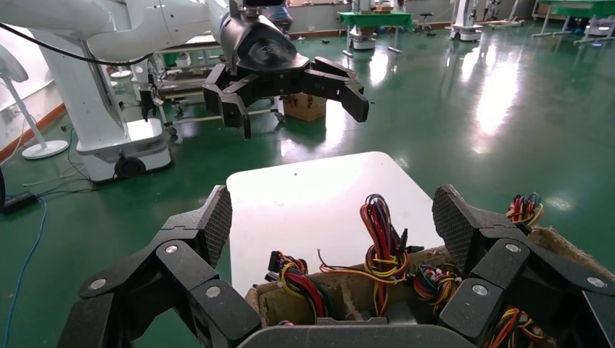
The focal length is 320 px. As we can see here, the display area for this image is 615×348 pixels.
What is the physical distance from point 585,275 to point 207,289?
103 millimetres

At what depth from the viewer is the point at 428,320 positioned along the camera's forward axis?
1.258ft

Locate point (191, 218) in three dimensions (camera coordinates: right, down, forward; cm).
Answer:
(-4.4, 1.5, 11.7)

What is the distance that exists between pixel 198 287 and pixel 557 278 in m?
0.10

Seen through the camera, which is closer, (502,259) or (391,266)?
(502,259)

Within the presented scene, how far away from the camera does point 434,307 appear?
0.37 m

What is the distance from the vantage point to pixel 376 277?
33.7cm

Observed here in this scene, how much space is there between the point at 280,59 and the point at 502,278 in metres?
0.30

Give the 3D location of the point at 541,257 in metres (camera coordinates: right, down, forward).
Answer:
(0.070, 0.024, 0.095)

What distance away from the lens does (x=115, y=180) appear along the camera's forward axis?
2107mm

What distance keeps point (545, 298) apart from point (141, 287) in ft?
0.38

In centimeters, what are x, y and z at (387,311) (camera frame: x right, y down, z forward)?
(9.8, 16.9, 39.7)

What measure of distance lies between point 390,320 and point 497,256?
33.4cm

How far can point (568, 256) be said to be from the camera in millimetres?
371

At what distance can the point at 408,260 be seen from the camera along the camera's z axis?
1.110 ft

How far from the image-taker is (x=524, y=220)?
1.259 feet

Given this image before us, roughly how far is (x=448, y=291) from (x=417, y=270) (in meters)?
0.04

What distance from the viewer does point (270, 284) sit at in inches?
13.60

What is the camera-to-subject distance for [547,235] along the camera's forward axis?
39.6cm
